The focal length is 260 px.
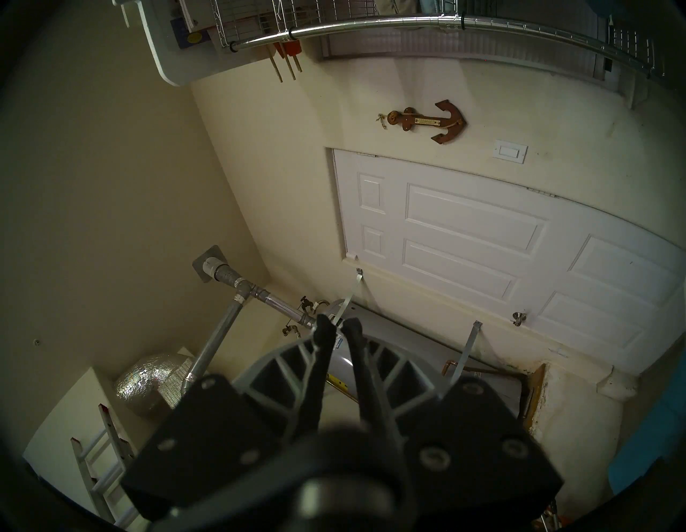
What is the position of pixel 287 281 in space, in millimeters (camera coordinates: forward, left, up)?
(2780, 575, -190)

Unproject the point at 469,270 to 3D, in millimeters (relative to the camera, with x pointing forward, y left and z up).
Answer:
(1364, -684, -38)

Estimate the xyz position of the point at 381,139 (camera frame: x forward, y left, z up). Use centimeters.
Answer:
(112.6, -17.6, 55.2)

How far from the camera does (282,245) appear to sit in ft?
7.691

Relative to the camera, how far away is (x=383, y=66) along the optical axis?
0.909 m

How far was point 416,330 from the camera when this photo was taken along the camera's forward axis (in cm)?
194.6

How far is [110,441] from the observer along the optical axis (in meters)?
1.139

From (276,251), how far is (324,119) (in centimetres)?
150.1

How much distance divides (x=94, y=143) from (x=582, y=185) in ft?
7.896

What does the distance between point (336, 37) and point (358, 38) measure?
4.37 inches

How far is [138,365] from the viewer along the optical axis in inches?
71.97

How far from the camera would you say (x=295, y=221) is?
1971 mm

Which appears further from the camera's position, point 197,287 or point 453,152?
point 197,287

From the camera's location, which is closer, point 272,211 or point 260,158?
point 260,158

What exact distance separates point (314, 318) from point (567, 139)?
1.986m

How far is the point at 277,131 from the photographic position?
1.459 meters

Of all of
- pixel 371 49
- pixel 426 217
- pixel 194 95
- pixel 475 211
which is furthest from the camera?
pixel 194 95

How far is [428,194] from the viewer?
1214mm

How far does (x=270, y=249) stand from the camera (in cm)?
253.7

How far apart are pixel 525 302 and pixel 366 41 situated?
1.414 m

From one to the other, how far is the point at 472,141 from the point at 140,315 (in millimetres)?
2459

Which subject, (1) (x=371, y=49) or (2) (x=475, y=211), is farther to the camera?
(2) (x=475, y=211)

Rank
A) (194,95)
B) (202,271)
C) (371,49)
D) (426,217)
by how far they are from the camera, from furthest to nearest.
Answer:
(202,271)
(194,95)
(426,217)
(371,49)
